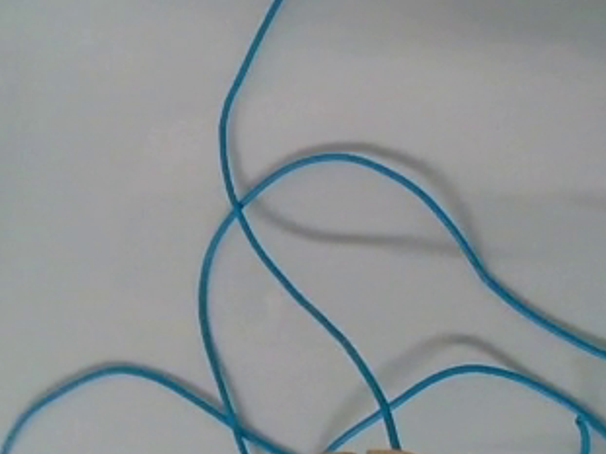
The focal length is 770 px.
what depth is the spot at pixel column 340, row 254 at
[A] 7.8 in
[B] 4.8 in
Answer: [A]
Say the depth of the spot at pixel column 328, row 24.
[A] 7.8 in
[B] 19.8 in
[C] 12.5 in
[D] 31.5 in
Answer: [A]
Need the farther of the spot at pixel column 123, row 267 and the spot at pixel column 412, row 431 from the camera.
[A] the spot at pixel column 123, row 267
[B] the spot at pixel column 412, row 431
Answer: [A]
In this picture, how far from the camera is the spot at pixel column 207, row 425?
[A] 12.3 in
[B] 8.3 in
Answer: [B]
Find the depth of the spot at pixel column 55, row 421.
[A] 8.9 in
[B] 38.3 in
[C] 23.6 in
[D] 14.5 in
Answer: [A]
